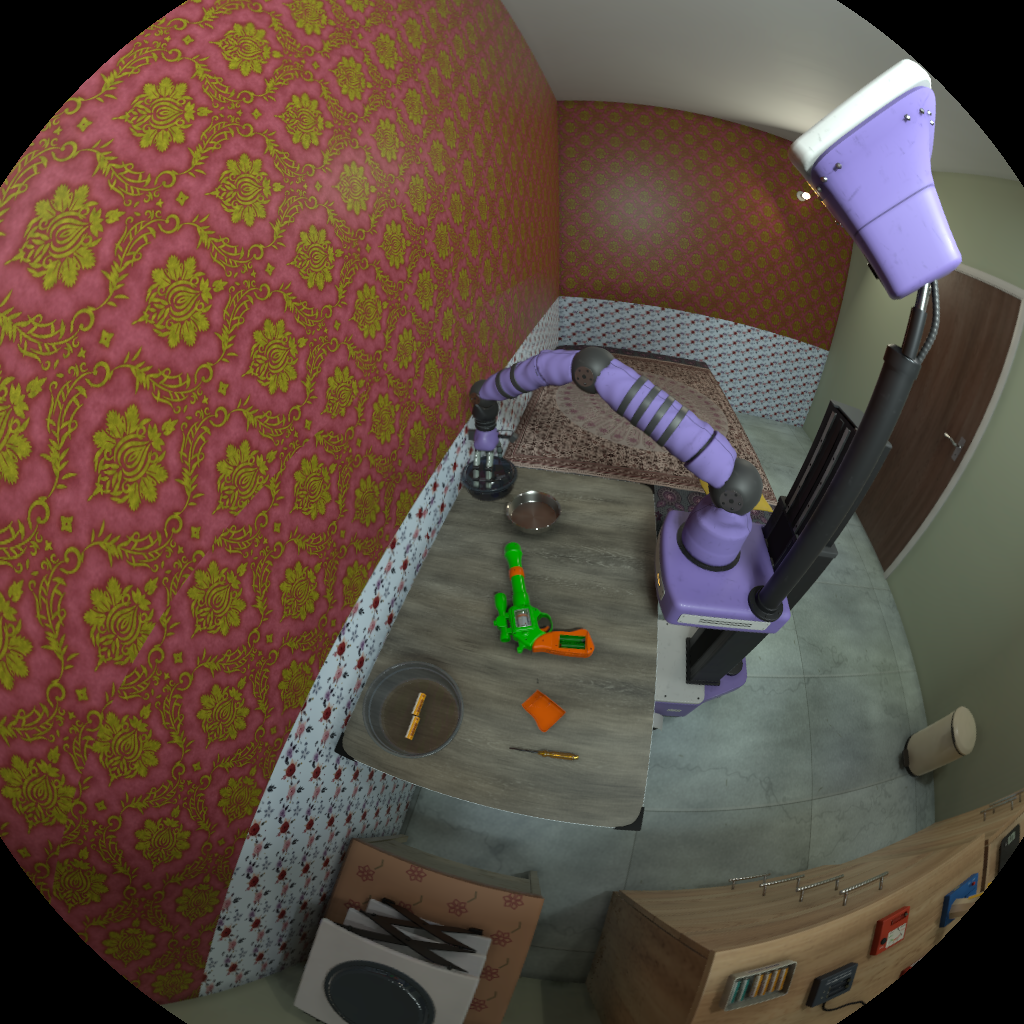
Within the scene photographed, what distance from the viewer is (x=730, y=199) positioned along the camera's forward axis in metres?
1.744

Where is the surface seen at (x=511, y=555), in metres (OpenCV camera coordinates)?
(-0.001, 0.106, 0.886)

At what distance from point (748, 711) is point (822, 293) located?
332.2 centimetres

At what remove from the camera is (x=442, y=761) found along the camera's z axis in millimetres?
568

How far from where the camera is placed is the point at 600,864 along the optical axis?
0.812 m

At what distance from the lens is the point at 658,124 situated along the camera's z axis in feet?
4.830

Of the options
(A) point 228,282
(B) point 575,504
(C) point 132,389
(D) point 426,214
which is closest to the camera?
(C) point 132,389

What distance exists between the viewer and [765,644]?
54.10 inches

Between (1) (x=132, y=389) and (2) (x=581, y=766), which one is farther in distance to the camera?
(2) (x=581, y=766)

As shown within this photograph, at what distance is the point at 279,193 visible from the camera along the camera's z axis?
276 mm

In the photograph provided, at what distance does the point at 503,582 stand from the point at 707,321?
2996 millimetres

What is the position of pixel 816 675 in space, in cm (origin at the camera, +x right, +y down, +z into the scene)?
(146.6, 78.7, 120.1)

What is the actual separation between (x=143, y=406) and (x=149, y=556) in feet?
0.502

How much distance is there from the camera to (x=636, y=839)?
0.867 metres

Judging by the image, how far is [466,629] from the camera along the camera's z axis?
0.783 meters

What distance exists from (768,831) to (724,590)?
3.942ft

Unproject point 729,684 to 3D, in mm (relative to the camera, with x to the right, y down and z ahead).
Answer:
(783, 621, 1052)

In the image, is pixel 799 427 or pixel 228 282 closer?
pixel 228 282

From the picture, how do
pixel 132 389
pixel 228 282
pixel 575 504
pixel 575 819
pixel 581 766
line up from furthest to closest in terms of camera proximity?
pixel 575 504 → pixel 581 766 → pixel 575 819 → pixel 228 282 → pixel 132 389

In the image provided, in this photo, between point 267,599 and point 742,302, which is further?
point 742,302

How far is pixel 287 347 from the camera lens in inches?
15.69

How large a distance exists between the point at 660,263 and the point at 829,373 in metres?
1.872

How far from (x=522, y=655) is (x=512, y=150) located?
184.0 cm
